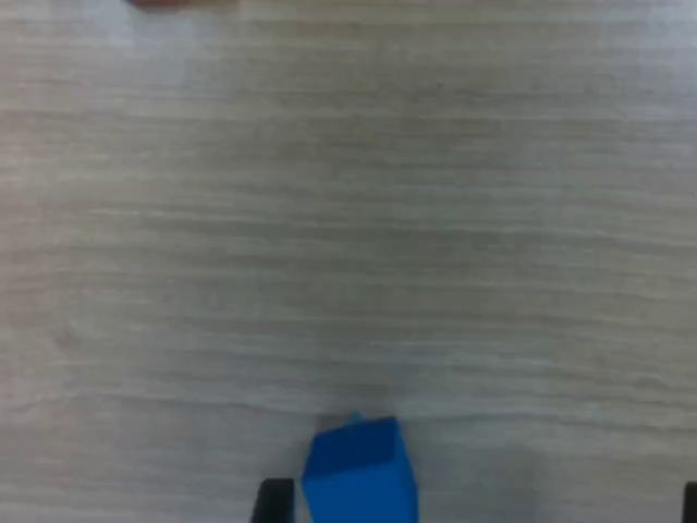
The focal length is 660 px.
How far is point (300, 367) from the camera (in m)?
0.192
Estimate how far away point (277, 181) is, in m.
0.181
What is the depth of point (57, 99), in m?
0.180
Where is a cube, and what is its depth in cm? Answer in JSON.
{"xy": [356, 476], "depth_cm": 16.9}
